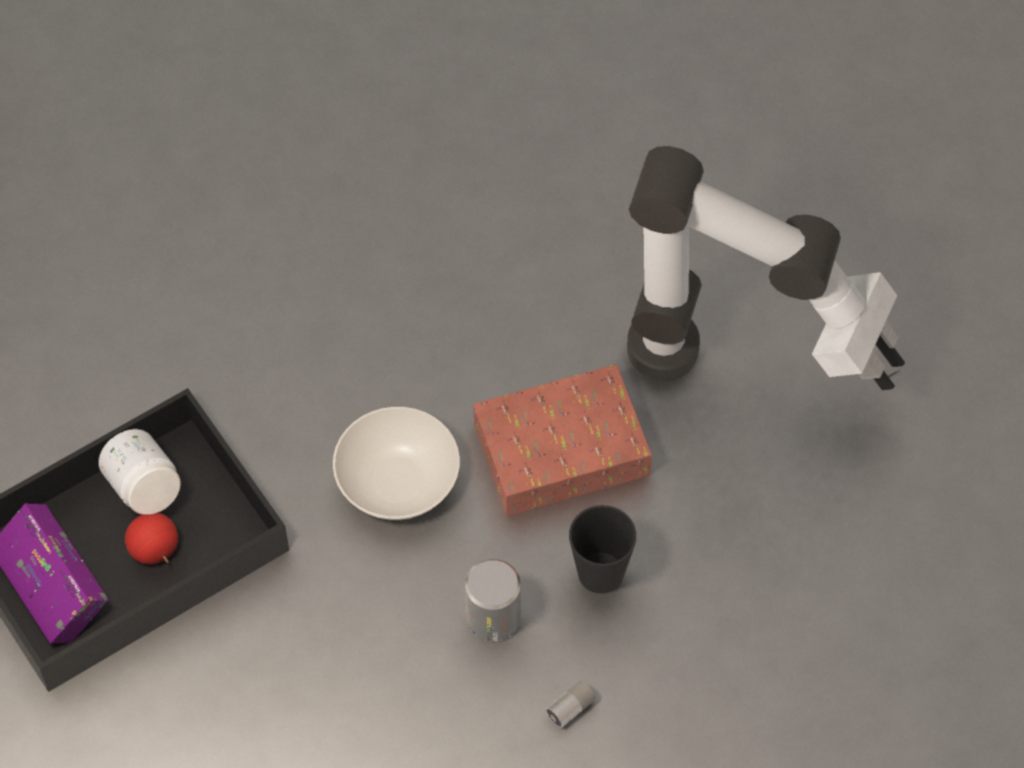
**Question:** Give the depth of the battery at pixel x=570, y=703 relative to the camera.
**Answer:** 3.75m.

**Question:** how far away is the box at pixel x=562, y=439 from the camera in this shot
**Answer:** 3.91m.

**Question:** Can you estimate how far the battery at pixel x=570, y=703 is from the jar at pixel x=139, y=472?
**Answer:** 0.66m.

